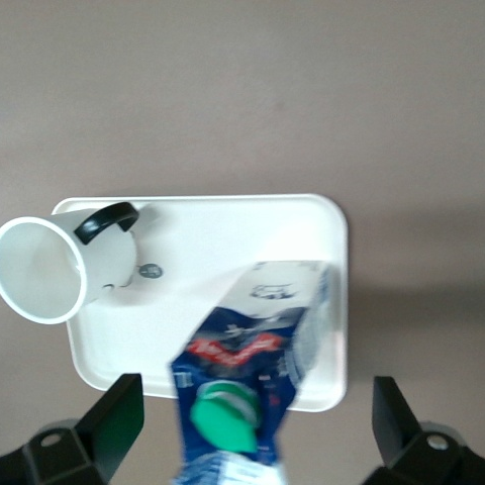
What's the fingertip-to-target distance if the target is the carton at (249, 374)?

Something like 0.035 meters.

